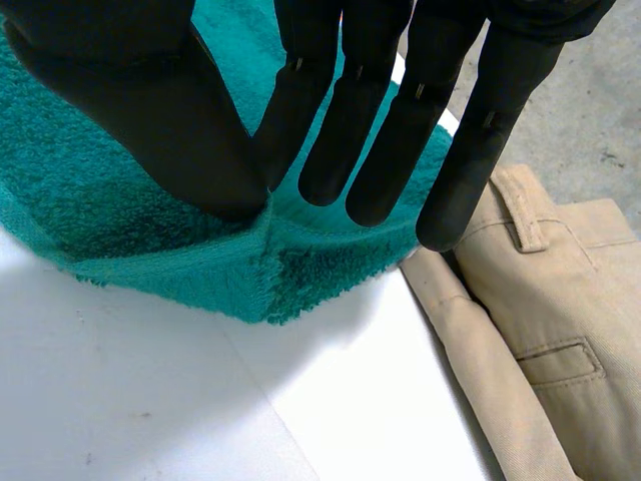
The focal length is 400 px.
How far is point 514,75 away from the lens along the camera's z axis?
10.0 centimetres

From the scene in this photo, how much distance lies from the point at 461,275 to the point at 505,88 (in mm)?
122

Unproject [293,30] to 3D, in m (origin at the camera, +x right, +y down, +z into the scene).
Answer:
(-0.007, -0.063, 0.119)

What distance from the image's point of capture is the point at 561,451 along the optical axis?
0.148m

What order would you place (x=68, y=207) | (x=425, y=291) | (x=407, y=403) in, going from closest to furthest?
(x=68, y=207)
(x=407, y=403)
(x=425, y=291)

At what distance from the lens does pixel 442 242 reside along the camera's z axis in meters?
0.114

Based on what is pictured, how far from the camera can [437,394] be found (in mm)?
158

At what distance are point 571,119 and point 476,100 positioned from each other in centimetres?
49.2

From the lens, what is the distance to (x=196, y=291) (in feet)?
0.396

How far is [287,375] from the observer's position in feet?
0.419

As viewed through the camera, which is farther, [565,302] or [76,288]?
[565,302]

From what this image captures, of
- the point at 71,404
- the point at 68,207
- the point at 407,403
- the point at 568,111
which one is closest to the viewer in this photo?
the point at 71,404

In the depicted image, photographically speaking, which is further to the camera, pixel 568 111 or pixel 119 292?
pixel 568 111

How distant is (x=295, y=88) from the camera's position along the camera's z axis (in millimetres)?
127

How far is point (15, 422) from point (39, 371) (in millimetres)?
11

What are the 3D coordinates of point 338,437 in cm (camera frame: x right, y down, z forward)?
(0.7, 6.5, 12.7)

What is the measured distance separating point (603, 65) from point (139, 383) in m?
0.613

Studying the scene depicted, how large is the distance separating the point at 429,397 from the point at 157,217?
12.1 cm

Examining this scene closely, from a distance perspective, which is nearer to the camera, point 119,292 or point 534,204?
point 119,292

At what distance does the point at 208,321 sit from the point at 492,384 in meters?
0.118

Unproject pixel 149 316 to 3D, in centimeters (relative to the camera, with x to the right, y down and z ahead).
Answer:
(-4.8, 2.3, 11.3)

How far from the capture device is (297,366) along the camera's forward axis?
0.430 feet

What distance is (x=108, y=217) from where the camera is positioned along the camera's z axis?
0.391 ft
